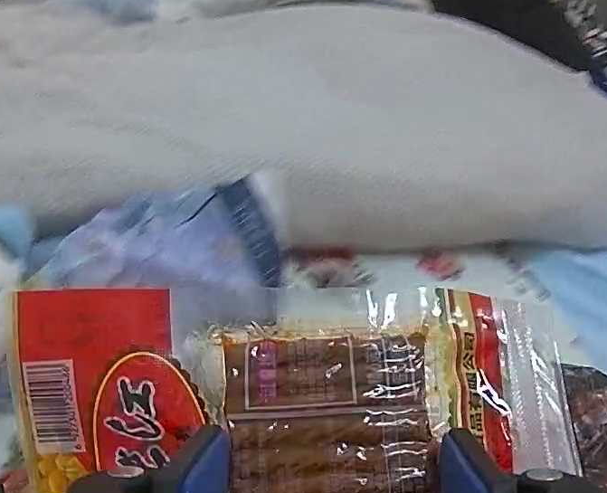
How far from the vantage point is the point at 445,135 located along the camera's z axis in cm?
78.8

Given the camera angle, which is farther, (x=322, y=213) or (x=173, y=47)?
(x=173, y=47)

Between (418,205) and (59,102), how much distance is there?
1.294 ft

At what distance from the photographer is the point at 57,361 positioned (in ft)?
0.533

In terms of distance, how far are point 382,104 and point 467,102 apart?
12.2 cm

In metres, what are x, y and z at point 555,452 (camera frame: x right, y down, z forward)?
(0.069, 0.056, 0.169)

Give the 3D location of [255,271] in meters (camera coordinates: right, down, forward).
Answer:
(-0.037, 0.019, 0.519)

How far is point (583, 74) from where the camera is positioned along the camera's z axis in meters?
1.186

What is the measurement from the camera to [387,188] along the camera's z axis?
694mm

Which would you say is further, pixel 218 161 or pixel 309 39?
pixel 309 39

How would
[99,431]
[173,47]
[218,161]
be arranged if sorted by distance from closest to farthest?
1. [99,431]
2. [218,161]
3. [173,47]

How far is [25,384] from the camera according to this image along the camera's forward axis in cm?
16.0

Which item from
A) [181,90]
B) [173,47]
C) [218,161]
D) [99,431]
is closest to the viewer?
[99,431]

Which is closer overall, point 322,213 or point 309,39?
point 322,213

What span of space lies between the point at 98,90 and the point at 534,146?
52.7cm

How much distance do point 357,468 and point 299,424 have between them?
1.7 cm

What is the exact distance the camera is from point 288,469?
0.504 ft

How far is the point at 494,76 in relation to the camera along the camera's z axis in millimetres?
914

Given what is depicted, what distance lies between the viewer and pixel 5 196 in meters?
0.553

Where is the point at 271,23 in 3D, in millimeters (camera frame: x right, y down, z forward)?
(-46, -310, 905)

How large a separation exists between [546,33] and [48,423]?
1219 millimetres

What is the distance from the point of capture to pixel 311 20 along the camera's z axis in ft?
2.976
